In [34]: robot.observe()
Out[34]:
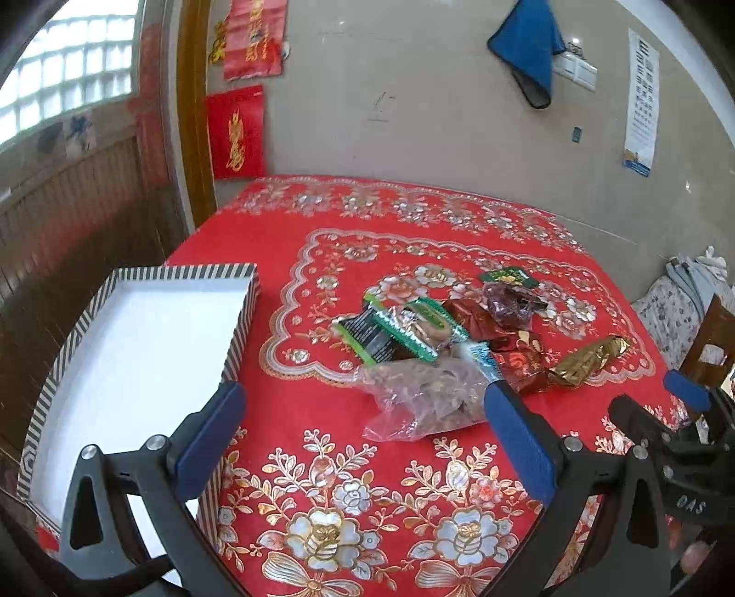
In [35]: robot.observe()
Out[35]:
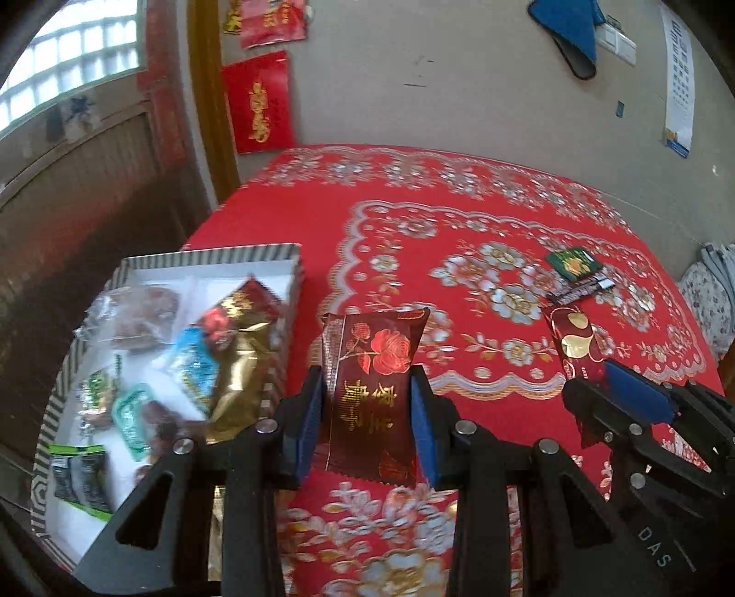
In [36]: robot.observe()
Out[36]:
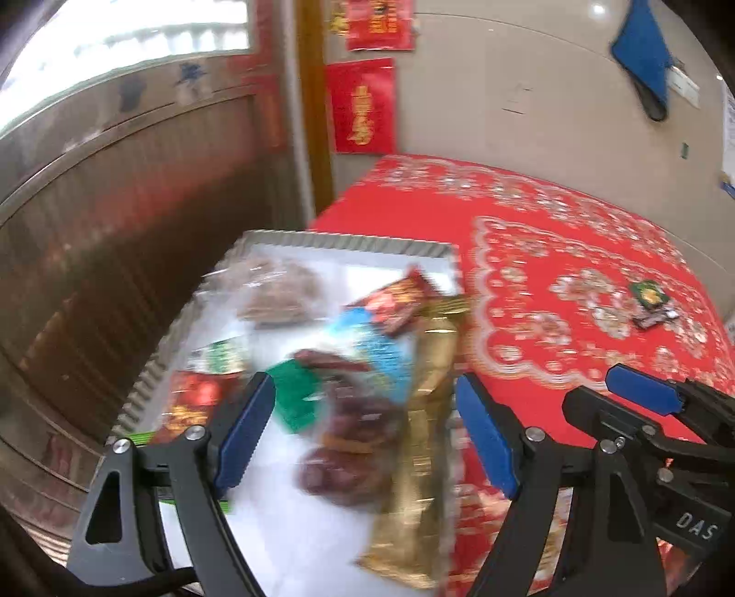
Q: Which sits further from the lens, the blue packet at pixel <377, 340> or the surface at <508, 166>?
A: That would be the surface at <508, 166>.
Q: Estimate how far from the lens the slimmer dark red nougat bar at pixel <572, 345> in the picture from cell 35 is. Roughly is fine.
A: About 5 in from the camera.
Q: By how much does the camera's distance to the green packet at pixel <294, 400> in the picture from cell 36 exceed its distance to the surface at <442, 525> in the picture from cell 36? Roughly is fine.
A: Around 2 in, I think.
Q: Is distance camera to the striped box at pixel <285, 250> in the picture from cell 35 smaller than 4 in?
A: No
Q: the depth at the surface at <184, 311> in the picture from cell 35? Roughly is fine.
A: Around 9 in.
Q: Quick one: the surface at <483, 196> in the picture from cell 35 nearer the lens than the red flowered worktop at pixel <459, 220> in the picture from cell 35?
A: No
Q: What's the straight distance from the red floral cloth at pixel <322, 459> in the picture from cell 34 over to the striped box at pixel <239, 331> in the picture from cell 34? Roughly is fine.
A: approx 5 in
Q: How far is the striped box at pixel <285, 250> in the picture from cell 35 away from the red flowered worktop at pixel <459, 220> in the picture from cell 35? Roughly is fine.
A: About 9 in apart.
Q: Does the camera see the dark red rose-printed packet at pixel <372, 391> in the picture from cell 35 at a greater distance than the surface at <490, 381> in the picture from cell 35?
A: No
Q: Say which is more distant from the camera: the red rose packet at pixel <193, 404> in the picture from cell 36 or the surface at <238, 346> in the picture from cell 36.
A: The surface at <238, 346> in the picture from cell 36, it's more distant.
